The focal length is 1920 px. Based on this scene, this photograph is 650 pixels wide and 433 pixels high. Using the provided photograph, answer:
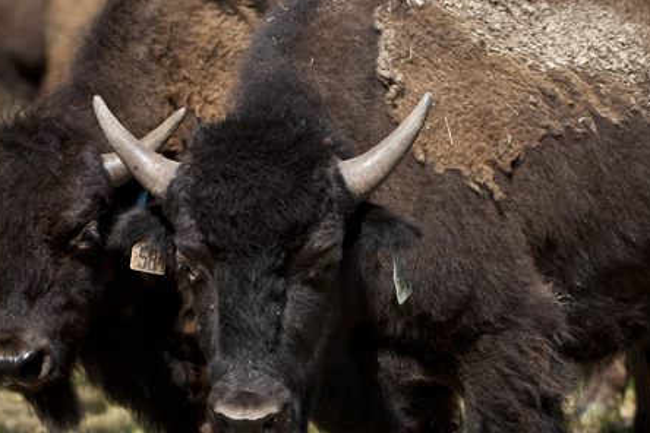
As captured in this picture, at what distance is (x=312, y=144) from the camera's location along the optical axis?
607 centimetres

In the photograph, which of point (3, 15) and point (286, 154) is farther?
point (3, 15)

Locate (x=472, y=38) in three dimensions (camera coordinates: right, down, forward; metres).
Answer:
(0.55, -0.67, 7.25)

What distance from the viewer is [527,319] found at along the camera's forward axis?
635 cm

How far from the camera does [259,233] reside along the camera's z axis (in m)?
5.69

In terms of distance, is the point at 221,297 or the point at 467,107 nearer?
the point at 221,297

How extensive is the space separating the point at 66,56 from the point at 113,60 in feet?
3.64

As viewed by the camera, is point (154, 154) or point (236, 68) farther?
point (236, 68)

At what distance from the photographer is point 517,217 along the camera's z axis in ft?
21.6

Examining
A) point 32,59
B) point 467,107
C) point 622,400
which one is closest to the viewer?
point 467,107

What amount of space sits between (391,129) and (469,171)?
357 mm

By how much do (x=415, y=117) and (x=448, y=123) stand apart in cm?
74

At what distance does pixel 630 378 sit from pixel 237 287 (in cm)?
657

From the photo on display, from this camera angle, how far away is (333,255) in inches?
235

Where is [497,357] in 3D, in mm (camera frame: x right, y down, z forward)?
(568, 467, 6343)

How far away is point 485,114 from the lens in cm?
680

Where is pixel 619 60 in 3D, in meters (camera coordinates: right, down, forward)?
(1.13, -0.60, 7.40)

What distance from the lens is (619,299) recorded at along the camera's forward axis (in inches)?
281

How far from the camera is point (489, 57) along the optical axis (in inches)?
282

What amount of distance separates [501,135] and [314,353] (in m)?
1.14

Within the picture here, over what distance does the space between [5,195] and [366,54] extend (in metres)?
1.52

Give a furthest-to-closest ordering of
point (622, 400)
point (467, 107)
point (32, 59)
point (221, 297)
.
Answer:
point (32, 59) → point (622, 400) → point (467, 107) → point (221, 297)

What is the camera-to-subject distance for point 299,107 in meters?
6.51
